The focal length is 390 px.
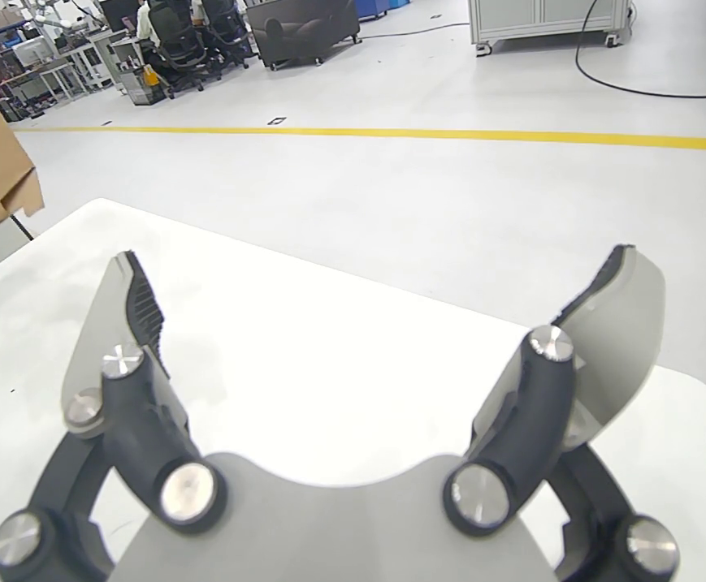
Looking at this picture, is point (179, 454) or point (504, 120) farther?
point (504, 120)

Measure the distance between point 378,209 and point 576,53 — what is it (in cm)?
187.5

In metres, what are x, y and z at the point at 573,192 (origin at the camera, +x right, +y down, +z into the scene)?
(0.797, -0.350, 1.346)

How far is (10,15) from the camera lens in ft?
10.818

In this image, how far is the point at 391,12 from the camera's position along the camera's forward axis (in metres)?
4.170

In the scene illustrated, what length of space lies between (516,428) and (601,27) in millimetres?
3026

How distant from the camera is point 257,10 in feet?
9.566

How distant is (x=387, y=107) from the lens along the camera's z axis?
2.283 metres

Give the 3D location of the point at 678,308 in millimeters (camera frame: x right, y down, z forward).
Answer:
(821, 51, 956)

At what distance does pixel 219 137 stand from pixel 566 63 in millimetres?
2336

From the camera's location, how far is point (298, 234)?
1585mm

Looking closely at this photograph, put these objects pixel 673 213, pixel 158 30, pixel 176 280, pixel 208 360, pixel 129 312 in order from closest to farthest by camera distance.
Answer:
pixel 129 312
pixel 208 360
pixel 176 280
pixel 673 213
pixel 158 30

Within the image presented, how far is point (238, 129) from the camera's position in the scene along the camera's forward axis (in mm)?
2582

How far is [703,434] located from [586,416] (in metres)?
0.260

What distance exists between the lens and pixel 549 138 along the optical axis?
1.625m

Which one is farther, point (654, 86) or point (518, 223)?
point (654, 86)

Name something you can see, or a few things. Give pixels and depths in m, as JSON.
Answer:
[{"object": "table", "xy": [332, 334], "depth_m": 0.395}]

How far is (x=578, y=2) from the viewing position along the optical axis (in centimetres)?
203.7
